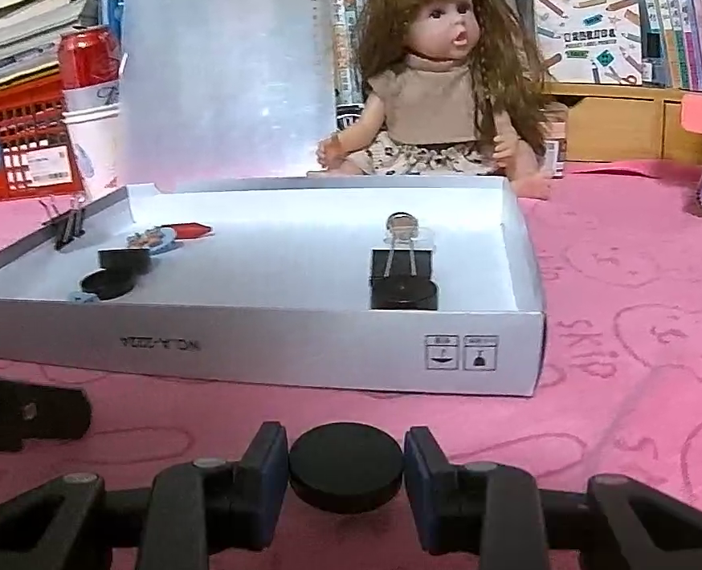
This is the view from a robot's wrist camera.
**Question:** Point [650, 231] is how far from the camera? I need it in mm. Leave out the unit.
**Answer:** 409

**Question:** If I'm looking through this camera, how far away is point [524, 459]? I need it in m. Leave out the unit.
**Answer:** 0.192

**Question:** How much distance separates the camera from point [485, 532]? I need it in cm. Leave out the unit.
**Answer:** 7.4

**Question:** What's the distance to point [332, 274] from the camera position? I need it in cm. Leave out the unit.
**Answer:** 34.7

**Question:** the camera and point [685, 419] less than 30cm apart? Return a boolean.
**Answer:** true

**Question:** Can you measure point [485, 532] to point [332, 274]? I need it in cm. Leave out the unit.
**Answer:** 27.7

